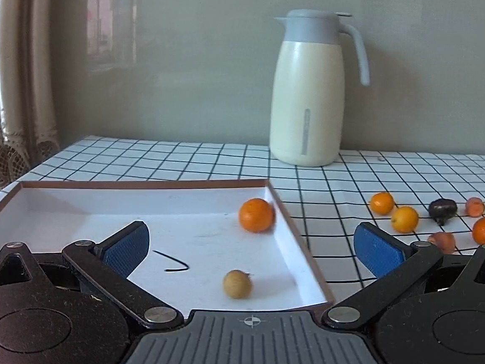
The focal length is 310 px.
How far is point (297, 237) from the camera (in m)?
0.28
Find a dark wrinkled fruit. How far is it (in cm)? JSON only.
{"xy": [444, 208], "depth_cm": 35.6}
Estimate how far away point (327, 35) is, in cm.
49.0
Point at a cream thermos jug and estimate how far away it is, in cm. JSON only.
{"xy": [307, 99], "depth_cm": 51.0}
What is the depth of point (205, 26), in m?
0.61
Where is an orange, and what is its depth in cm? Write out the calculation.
Location: (256, 214)
Opposite edges: (256, 198), (256, 231)
Apparent size = 231 - 198 = 33 px
Physical size ≈ 3.8 cm
Depth = focal length · physical size / apparent size = 310 · 3.8 / 33 = 35.7 cm
